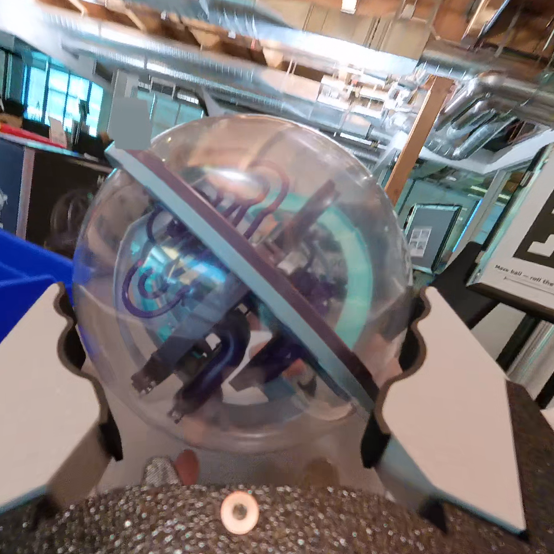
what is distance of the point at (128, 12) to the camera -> 199.6in
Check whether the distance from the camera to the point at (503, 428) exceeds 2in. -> yes
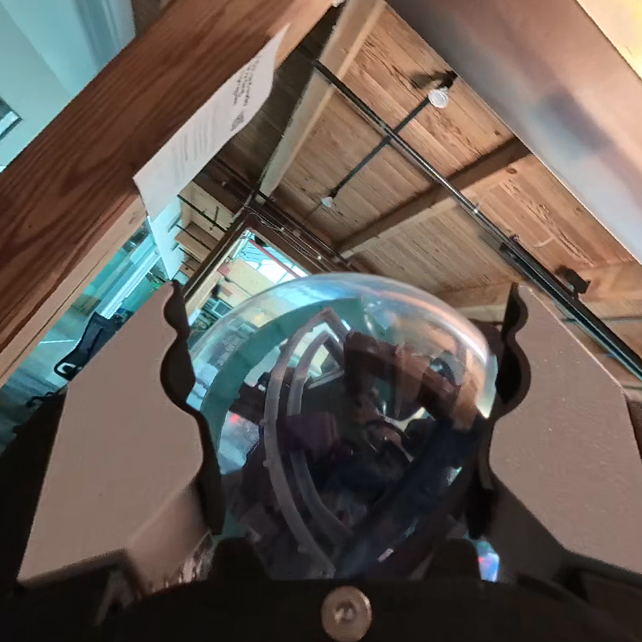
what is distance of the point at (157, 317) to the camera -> 4.3in
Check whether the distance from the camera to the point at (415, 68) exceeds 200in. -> no
